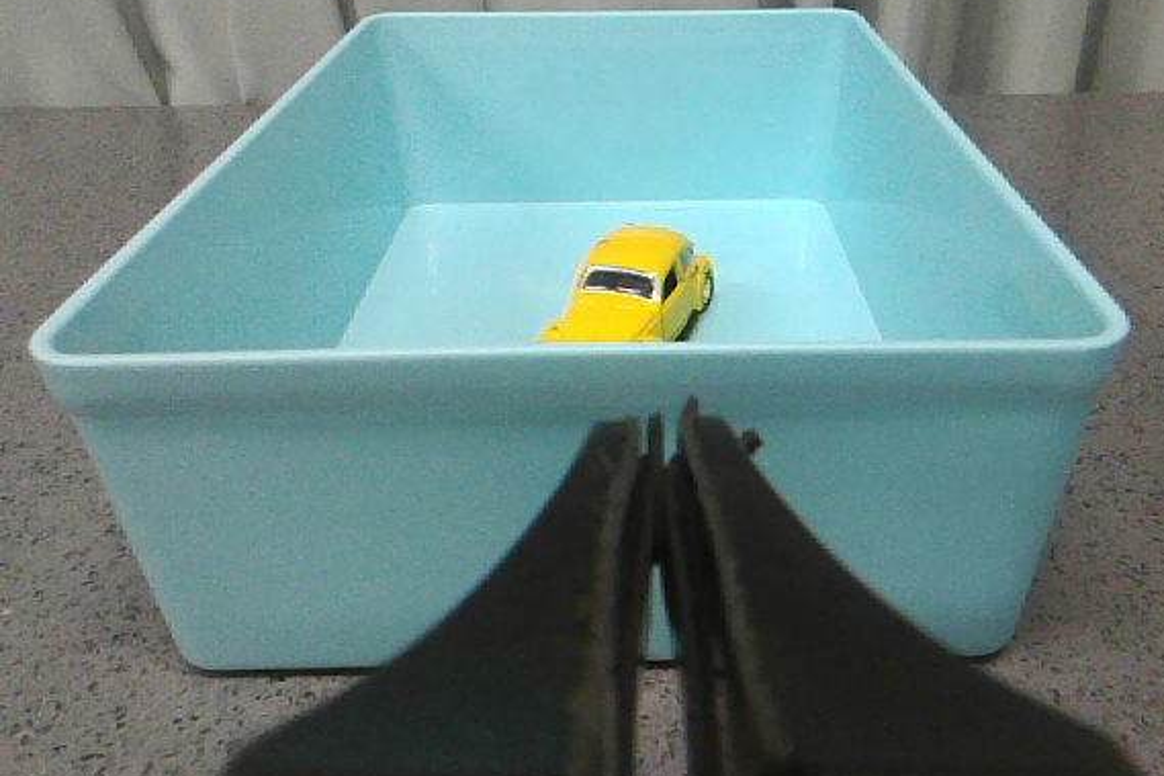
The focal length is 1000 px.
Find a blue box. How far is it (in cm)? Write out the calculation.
Location: (316, 398)
Opposite edges: (33, 348), (1125, 323)
Span in the image = √((1125 - 33)² + (348 - 323)²) = 1092 px
Actual span ≈ 23.3 cm
Depth = focal length · actual span / span in the image = 1000 · 23.3 / 1092 = 21.3 cm
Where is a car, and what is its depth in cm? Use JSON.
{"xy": [643, 281], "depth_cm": 37.4}
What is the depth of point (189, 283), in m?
0.283
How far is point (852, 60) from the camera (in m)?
0.472
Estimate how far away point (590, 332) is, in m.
0.358
